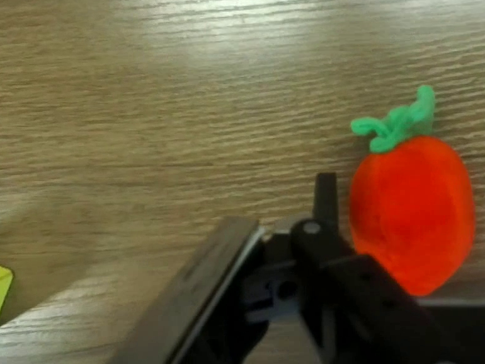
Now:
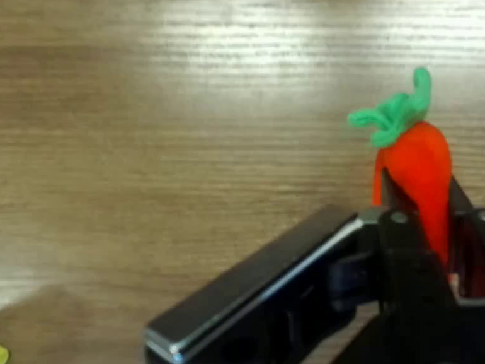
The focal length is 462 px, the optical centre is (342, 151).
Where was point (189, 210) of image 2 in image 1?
[201, 84]
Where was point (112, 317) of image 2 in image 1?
[126, 220]
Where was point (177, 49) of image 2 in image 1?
out of view
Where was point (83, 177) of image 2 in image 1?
[65, 57]
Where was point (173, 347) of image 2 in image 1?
on the gripper
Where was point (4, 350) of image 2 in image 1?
[6, 270]
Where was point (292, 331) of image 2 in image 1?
on the gripper
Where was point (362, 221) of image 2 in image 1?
on the gripper
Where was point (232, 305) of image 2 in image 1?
on the gripper
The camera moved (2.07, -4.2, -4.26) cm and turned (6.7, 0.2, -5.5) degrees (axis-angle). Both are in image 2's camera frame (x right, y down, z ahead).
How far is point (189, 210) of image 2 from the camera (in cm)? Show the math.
Match in image 1: (201, 84)
Lens distortion: small
With the camera's turn undone = (201, 84) rotated by (-6.7, -0.2, 5.5) degrees = (205, 125)
Shift in y = 125 - 210 = -85 px
Pixels from centre = 125 - 151 = -26 px
Depth = (focal length · move down - pixels from centre · move ahead) / shift = (462 · (-4.2) - (-26) · (-4.26)) / (-85) = (-1940.4 - 110.76) / (-85) = -2051.16 / (-85) = 24.1 cm
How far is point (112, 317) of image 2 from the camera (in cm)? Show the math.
Match in image 1: (126, 220)
Lens distortion: small
With the camera's turn undone = (126, 220) rotated by (-6.7, -0.2, 5.5) degrees = (111, 255)
Shift in y = 255 - 317 = -62 px
Pixels from centre = 255 - 151 = 104 px
Depth = (focal length · move down - pixels from centre · move ahead) / shift = (462 · (-4.2) - 104 · (-4.26)) / (-62) = (-1940.4 - (-443.04)) / (-62) = -1497.36 / (-62) = 24.2 cm
